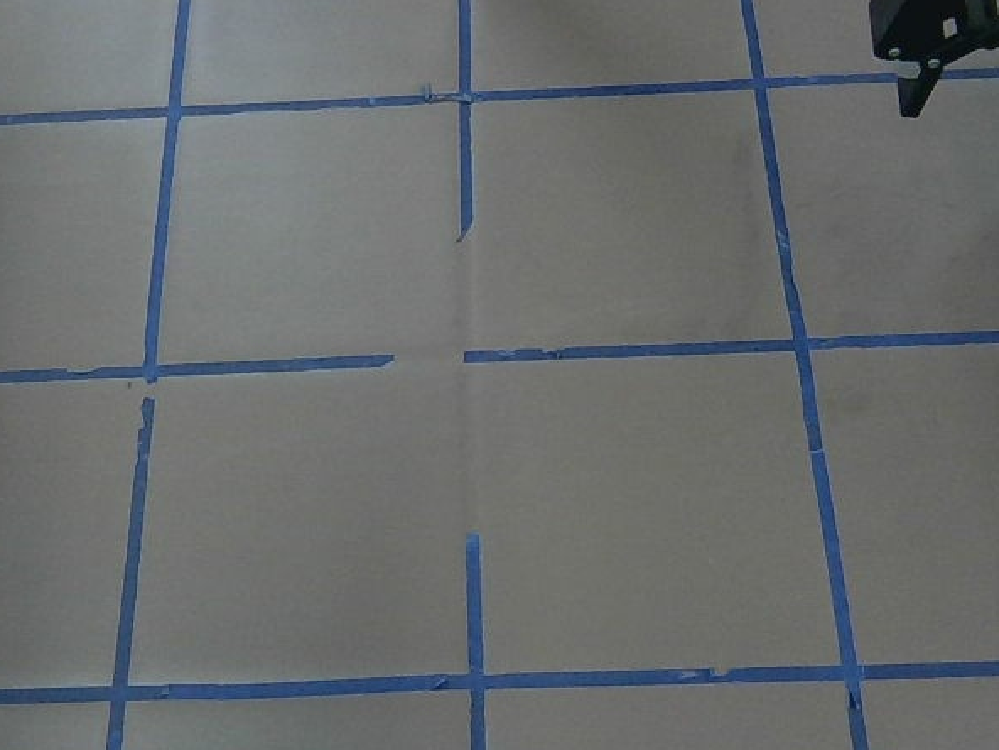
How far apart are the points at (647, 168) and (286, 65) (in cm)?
31.9
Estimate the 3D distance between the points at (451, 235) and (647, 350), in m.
0.181
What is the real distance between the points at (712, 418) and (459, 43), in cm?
39.0
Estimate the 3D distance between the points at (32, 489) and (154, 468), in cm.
9.0
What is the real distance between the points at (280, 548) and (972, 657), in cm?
47.0
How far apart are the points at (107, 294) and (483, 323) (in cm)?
29.6
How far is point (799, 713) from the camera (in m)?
0.767
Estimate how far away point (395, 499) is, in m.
0.840
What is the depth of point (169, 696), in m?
0.794
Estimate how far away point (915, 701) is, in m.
0.766
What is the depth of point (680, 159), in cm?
94.7
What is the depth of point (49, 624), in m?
0.818
